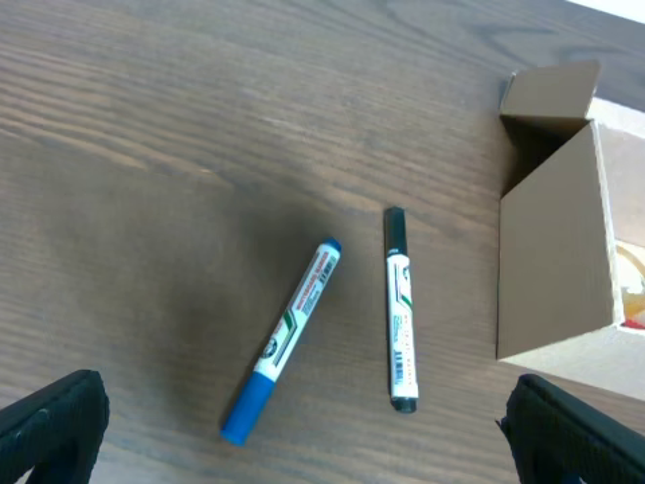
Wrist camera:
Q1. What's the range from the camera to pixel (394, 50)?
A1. 16.3 inches

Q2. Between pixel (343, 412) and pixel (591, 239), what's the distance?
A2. 6.8 inches

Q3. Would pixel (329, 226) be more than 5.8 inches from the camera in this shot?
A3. yep

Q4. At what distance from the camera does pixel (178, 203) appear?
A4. 11.7 inches

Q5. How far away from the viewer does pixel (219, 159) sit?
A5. 12.6 inches

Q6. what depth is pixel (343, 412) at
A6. 10.4 inches

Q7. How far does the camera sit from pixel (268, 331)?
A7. 10.8 inches

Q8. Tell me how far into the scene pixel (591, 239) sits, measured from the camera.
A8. 9.7 inches

